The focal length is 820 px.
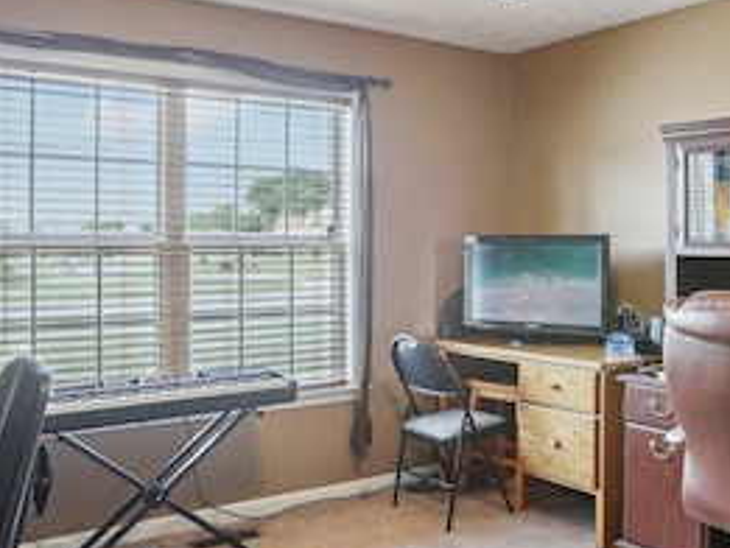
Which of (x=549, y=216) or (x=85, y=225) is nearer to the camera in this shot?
(x=85, y=225)

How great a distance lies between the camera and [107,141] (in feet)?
11.8

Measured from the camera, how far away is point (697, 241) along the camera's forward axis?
3307 millimetres

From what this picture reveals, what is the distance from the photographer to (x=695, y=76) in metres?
3.79

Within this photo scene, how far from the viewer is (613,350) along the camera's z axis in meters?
3.60

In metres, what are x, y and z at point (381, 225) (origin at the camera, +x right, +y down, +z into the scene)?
(0.09, -0.26, 4.32)

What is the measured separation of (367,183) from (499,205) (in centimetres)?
98

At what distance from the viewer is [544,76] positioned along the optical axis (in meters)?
4.60

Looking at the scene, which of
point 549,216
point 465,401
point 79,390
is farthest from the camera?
point 549,216

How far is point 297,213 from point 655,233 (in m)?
1.77

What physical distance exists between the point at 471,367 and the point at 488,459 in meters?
0.55

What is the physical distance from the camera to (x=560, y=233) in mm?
4388

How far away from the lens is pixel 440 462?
4.47 m

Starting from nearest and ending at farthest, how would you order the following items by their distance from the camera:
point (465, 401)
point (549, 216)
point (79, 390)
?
point (79, 390)
point (465, 401)
point (549, 216)

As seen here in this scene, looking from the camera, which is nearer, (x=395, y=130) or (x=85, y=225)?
(x=85, y=225)

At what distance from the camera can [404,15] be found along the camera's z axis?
4.05 m

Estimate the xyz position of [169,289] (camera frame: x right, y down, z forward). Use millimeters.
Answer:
(-884, 70, 3762)

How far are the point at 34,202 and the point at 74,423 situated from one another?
101 centimetres

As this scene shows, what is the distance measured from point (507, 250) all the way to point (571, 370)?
2.88 ft

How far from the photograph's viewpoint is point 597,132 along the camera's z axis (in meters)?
4.28

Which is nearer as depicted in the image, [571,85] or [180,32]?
[180,32]

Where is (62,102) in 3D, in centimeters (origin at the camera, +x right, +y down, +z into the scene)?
(-127, -72, 350)

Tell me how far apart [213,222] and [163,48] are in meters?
0.80
